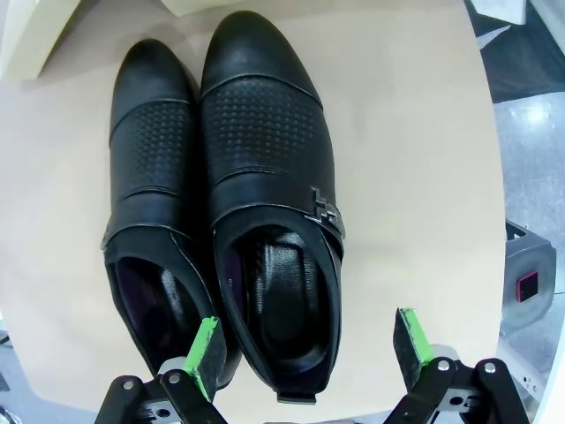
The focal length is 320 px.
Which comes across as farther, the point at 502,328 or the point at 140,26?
the point at 502,328

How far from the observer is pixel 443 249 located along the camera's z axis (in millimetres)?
250

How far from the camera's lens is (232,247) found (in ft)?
0.537

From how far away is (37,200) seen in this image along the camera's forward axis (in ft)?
0.878

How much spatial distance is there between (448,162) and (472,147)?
29 millimetres

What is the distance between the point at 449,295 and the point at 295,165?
0.619ft

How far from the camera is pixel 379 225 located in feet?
0.821

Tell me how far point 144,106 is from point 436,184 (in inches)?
9.28

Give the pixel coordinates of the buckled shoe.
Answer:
(269,202)

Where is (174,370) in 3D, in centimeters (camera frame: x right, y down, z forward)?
(-3.8, 5.3, 10.0)

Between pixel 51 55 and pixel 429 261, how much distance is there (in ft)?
1.407

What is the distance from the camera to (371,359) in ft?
0.871

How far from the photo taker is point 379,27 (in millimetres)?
228

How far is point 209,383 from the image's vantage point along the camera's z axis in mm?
113

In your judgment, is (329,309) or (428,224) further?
(428,224)

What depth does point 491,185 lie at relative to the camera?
0.240 m

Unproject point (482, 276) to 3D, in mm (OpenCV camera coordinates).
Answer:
(186, 53, 251)

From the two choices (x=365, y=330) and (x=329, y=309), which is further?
(x=365, y=330)
